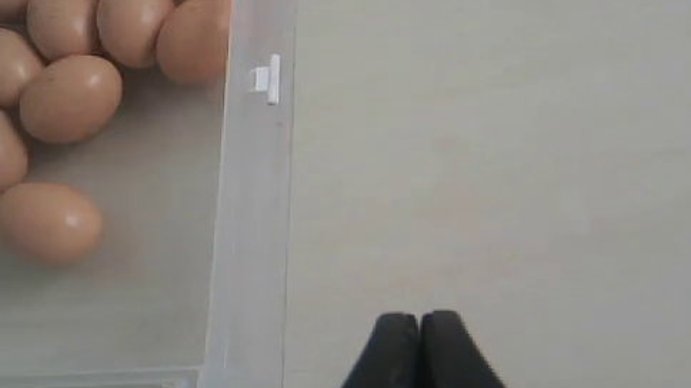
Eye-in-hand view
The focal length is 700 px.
In the image, does the brown egg at [50, 221] appear up or down from the box at [174, 307]?
[A] down
[B] up
[B]

On the image's horizontal axis, does the brown egg at [50, 221] fall left or right of the box at [174, 307]?
[A] right
[B] left
[B]

Moving forward 15 cm, would the gripper's fingertips stop short of the brown egg at [50, 221]?
[A] Yes
[B] No
[A]

